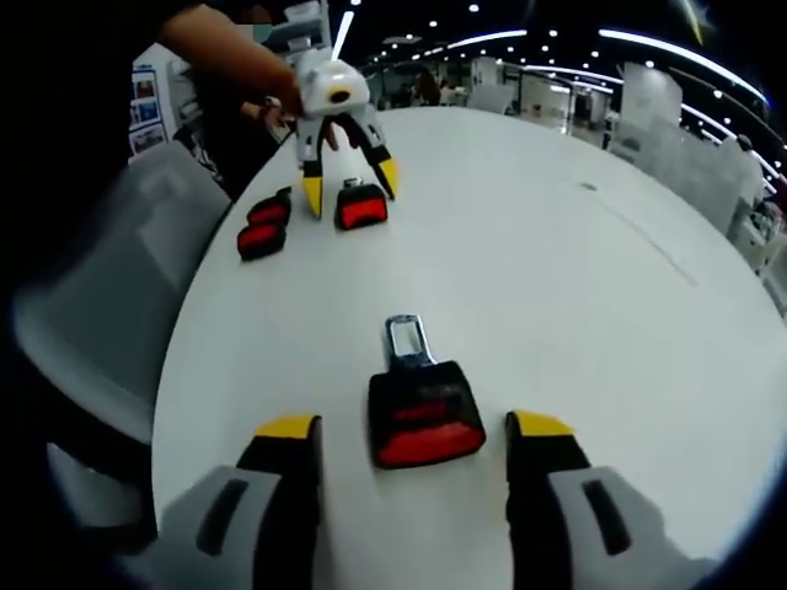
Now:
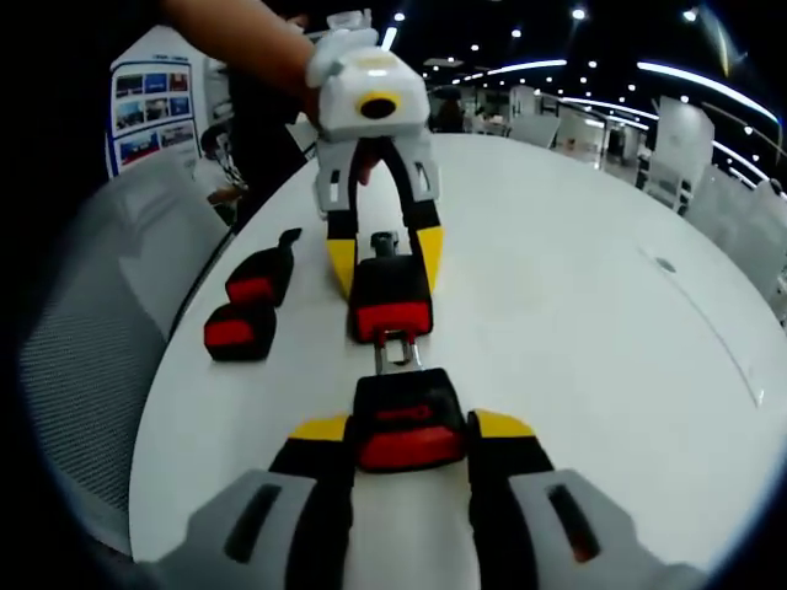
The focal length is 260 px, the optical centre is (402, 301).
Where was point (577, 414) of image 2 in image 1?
[486, 256]
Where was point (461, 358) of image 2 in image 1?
[405, 234]
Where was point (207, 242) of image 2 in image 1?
[211, 214]
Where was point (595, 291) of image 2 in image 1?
[510, 201]
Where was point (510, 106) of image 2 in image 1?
[472, 77]
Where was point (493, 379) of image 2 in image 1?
[426, 241]
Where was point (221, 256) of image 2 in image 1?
[224, 222]
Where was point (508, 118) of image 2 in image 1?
[471, 88]
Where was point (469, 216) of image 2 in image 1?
[416, 167]
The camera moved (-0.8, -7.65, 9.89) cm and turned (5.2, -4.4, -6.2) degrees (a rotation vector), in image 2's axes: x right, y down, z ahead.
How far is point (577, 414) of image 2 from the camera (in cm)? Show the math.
Same point in image 1: (486, 256)
Lens distortion: too large to triangulate
Depth by eye ≈ 11.5 cm
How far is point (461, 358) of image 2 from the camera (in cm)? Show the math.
Same point in image 1: (405, 234)
Lens distortion: small
Corrected for the turn = (405, 234) rotated by (-5.2, 4.4, 6.2) degrees = (431, 260)
Parallax in y = 260 - 358 = -98 px
Pixels from centre = 260 - 301 = -41 px
Depth = (focal length · move down - pixels from centre · move ahead) / parallax = (260 · (-7.65) - (-41) · 9.89) / (-98) = (-1989 - (-405.49)) / (-98) = -1583.51 / (-98) = 16.2 cm
